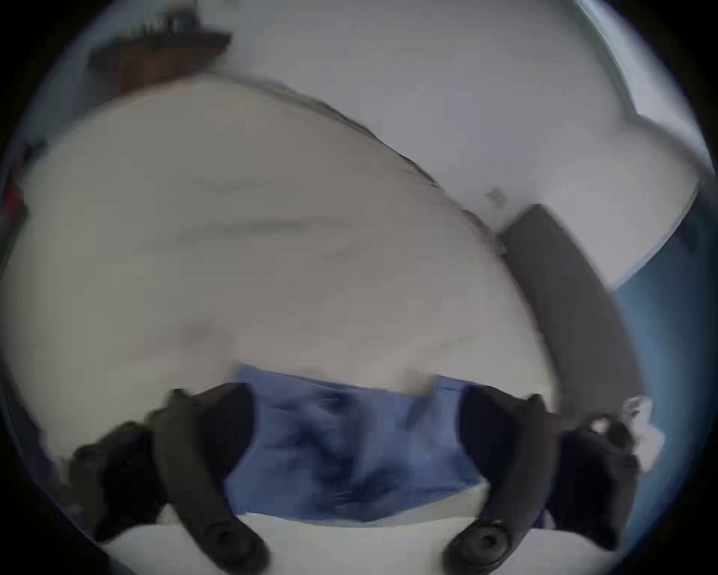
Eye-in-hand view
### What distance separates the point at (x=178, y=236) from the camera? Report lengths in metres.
0.189 m

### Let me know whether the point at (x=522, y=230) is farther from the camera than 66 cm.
yes

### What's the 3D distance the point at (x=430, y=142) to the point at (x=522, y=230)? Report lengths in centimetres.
87.7 cm

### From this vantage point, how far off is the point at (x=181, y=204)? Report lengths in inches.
8.1 in

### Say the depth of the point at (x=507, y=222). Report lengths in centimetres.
132.1 cm

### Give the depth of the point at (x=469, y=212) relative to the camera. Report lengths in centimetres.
133.1 cm

